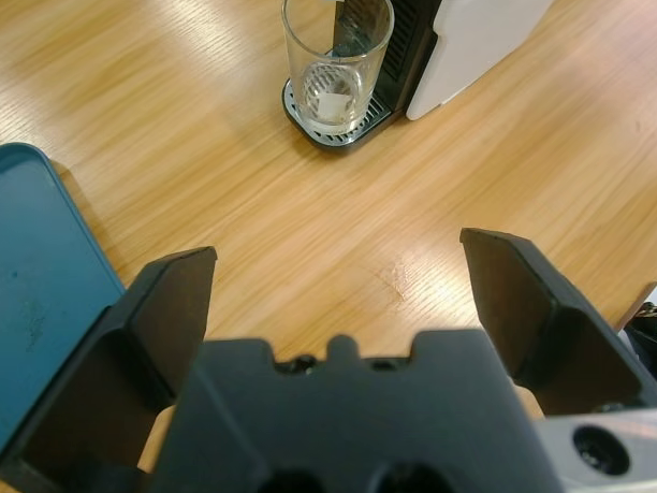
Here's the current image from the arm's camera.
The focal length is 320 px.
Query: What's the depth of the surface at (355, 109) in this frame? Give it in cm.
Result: 26.3
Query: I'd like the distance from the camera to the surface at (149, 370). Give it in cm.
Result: 7.9
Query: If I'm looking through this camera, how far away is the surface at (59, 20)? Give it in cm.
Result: 32.6
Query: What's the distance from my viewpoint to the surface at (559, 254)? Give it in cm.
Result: 30.1
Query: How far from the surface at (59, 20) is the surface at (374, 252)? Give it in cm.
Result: 38.8
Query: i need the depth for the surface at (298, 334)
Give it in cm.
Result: 26.5
